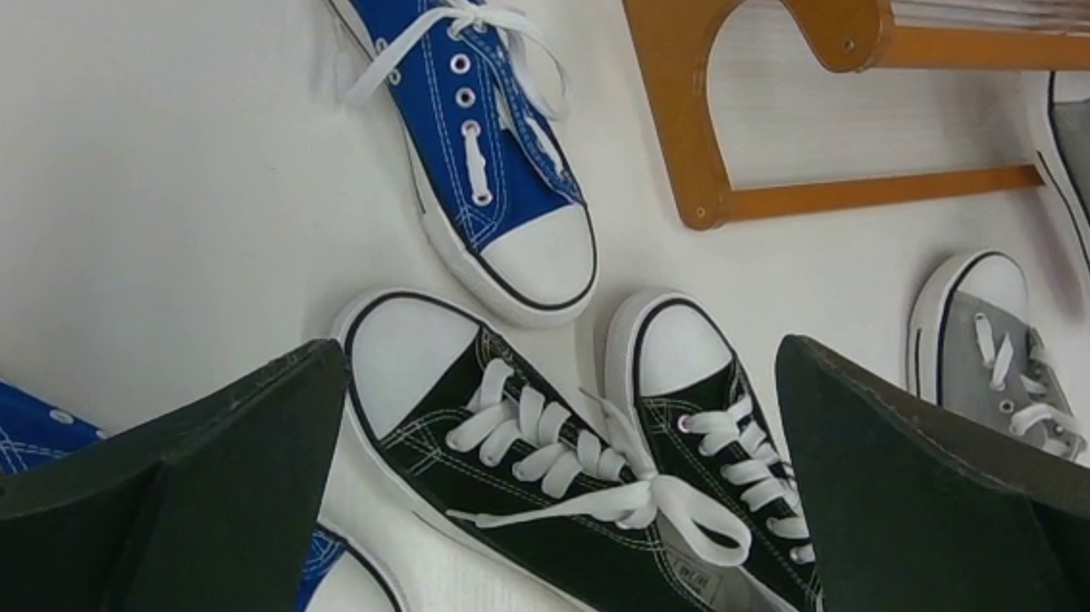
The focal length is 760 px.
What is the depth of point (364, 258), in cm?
38.4
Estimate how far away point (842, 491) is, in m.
0.113
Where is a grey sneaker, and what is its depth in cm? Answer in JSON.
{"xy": [977, 357], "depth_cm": 51.9}
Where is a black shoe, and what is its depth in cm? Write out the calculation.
Location: (493, 460)
Edge pixels: (516, 567), (618, 417)
Size in the image = √((618 − 516)² + (567 − 417)²) = 181 px
Physical size ≈ 8.1 cm
Distance from the camera = focal length × physical size / size in the image = 760 × 8.1 / 181 = 34.0 cm
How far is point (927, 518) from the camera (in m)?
0.086
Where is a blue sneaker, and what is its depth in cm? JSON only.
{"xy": [507, 220], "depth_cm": 38.0}
